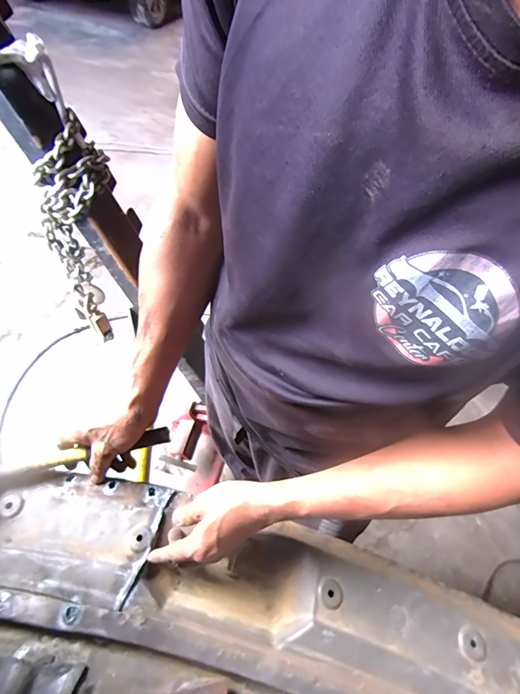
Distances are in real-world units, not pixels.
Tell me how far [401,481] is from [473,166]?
0.898 feet

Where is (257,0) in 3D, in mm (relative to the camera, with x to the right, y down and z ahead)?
(-1, -178, 183)

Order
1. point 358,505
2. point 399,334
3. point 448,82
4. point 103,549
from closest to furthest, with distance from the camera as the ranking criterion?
point 448,82 → point 399,334 → point 358,505 → point 103,549

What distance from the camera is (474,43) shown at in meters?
0.14

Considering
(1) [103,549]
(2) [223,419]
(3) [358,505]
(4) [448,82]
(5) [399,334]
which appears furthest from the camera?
(2) [223,419]

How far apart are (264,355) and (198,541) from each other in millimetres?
221

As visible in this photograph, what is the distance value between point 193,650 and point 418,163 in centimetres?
49.6

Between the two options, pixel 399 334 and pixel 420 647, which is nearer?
pixel 399 334

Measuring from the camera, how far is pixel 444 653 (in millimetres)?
412

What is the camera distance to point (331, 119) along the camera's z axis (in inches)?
7.18

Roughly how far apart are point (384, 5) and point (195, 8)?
0.470 feet

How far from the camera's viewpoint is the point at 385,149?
180 mm

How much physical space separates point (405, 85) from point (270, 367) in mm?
228

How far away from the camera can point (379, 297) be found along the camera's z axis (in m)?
0.22

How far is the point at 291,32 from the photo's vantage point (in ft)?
0.59

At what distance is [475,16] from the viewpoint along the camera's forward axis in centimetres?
13.3

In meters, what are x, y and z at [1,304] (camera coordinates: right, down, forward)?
(-1.090, -0.180, 1.492)

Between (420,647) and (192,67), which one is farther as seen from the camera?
(420,647)

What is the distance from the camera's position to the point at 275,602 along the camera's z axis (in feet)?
1.45

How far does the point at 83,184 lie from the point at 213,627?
0.83m

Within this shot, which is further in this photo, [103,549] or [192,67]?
[103,549]

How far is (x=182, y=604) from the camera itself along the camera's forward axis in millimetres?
428

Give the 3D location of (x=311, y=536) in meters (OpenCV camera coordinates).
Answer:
(0.067, 0.248, 0.466)
